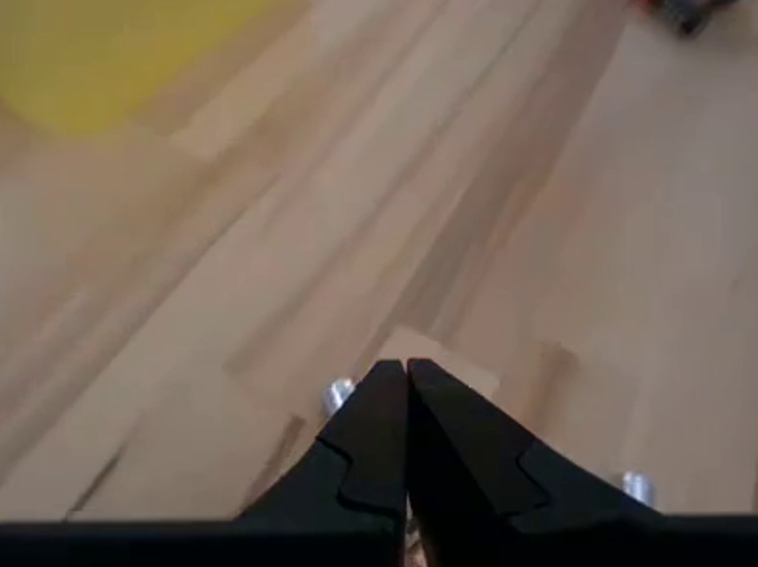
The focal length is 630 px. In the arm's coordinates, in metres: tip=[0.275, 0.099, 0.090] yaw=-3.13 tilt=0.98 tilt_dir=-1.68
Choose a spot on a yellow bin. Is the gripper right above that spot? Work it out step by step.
Yellow bin: pixel (68, 12)
Spot straight below the gripper: (326, 524)
Offset right in the picture ≈ -0.097 m
Offset up in the picture ≈ 0.137 m
Picture right, in the arm's axes = (cos(yaw), sin(yaw)) = (cos(-3.13), sin(-3.13)) = (-1.000, -0.012)
Picture up, in the arm's axes = (-sin(yaw), cos(yaw)) = (0.012, -1.000)
Move = offset right * picture right + offset up * picture up = -0.097 * (-1.000, -0.012) + 0.137 * (0.012, -1.000) = (0.099, -0.136) m
Target = tip + move = (0.275, 0.099) + (0.099, -0.136) = (0.374, -0.037) m
Length of the move = sqrt(0.099^2 + (-0.136)^2) = 0.168 m
Lined up (within 0.02 m)? 0.168 >= 0.02, so no
